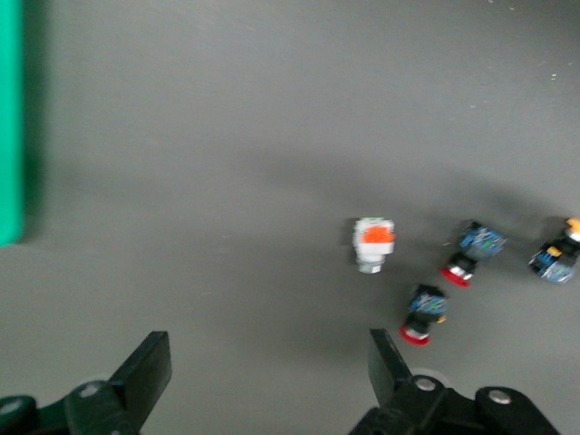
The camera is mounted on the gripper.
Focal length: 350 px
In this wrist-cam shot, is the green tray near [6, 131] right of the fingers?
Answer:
No.
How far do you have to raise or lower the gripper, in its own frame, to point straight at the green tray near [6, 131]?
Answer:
Up 13.2 centimeters.
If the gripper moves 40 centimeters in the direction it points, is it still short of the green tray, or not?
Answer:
No.
